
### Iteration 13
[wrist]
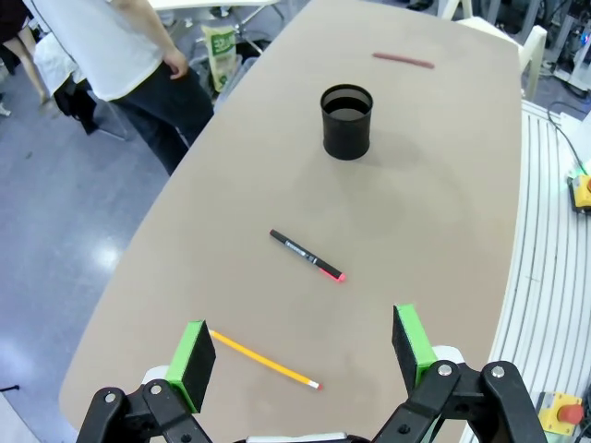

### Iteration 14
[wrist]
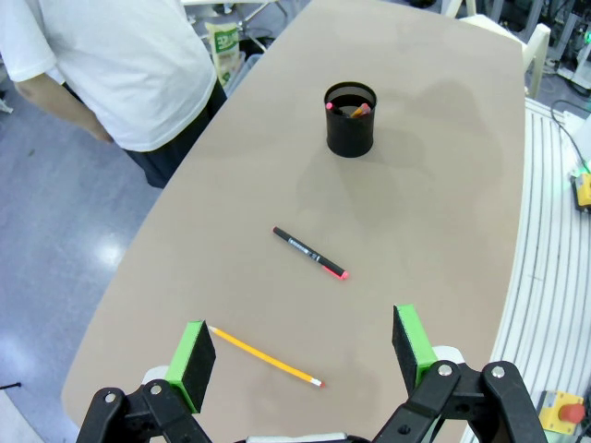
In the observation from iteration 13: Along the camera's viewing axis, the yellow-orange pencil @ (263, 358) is 43.5 centimeters out.
